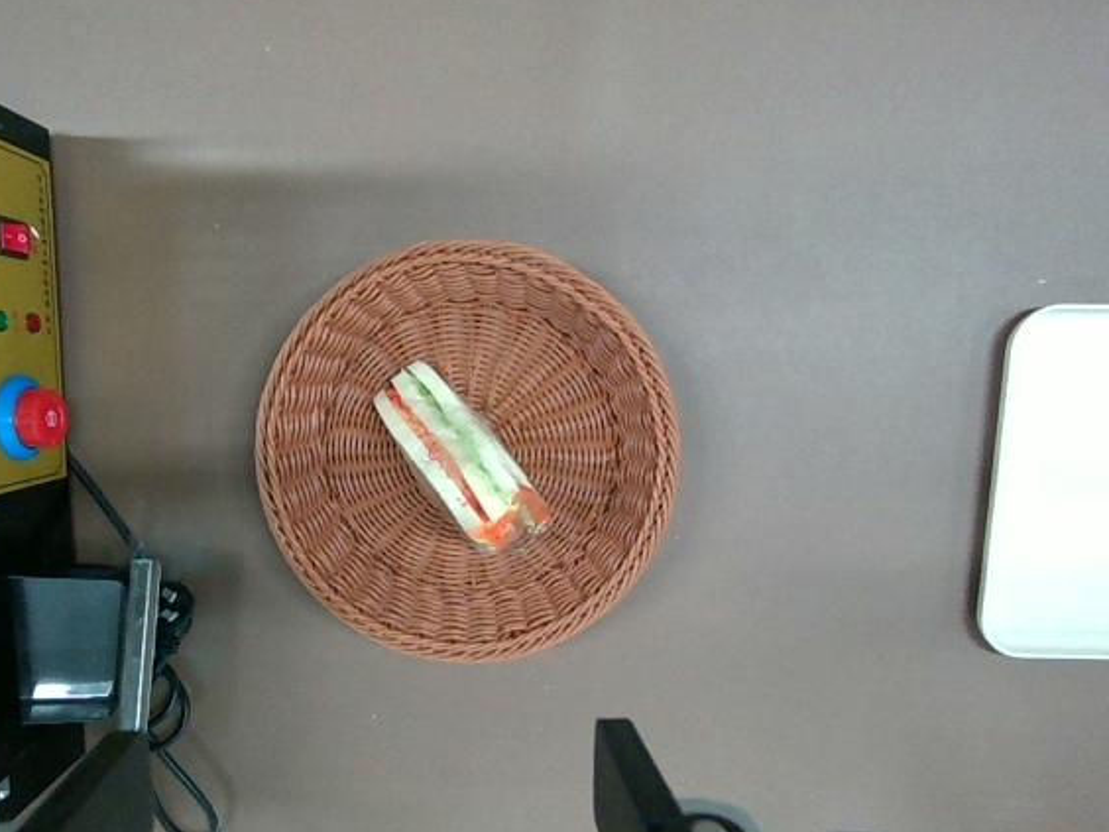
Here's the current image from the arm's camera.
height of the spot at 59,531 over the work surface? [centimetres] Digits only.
2.0

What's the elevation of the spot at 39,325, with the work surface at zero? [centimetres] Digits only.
3.9

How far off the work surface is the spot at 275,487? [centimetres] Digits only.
5.1

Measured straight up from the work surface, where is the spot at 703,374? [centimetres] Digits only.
0.0

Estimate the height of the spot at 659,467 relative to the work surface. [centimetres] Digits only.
5.6

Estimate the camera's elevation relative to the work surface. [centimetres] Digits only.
57.6

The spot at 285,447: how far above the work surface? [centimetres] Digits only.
3.9

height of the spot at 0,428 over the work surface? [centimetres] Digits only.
9.7

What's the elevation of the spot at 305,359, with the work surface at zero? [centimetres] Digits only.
4.4

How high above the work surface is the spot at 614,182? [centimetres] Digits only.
0.0

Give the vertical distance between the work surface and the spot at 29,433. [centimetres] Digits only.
8.1

